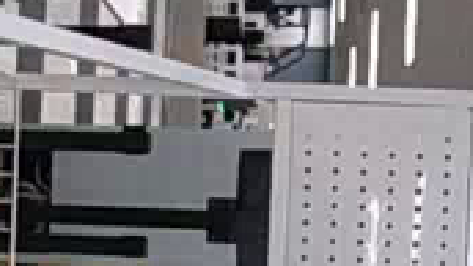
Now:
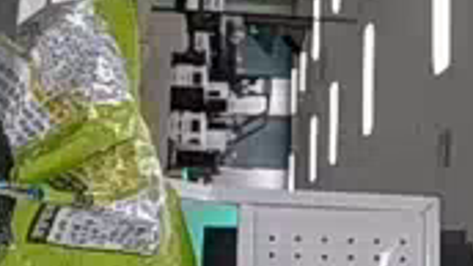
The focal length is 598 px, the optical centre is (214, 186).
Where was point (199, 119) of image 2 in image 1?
[235, 51]
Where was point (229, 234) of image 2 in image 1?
[264, 156]
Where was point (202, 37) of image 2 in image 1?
out of view
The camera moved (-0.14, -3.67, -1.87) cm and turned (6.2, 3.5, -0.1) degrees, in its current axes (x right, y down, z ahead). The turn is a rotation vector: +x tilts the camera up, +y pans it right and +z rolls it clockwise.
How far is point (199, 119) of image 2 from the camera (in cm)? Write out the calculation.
In image 1: (235, 51)
Lens distortion: small
With the camera's turn undone = (235, 51) rotated by (-6.2, -3.5, 0.1) degrees = (199, 118)
Parallax in y = 118 - 119 = -1 px, too small to triangulate
Depth ~ 918.6 cm
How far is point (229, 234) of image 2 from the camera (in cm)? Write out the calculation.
In image 1: (264, 156)
Lens distortion: small
With the camera's turn undone = (264, 156) rotated by (-6.2, -3.5, 0.1) degrees = (227, 221)
Parallax in y = 221 - 234 = -13 px
Pixels from centre = 221 - 186 = 35 px
Depth = (focal length * move down - pixels from centre * move ahead) / parallax = (598 * (-3.67) - 35 * (-1.87)) / (-13) = (-2194.66 - (-65.45)) / (-13) = -2129.21 / (-13) = 163.8 cm
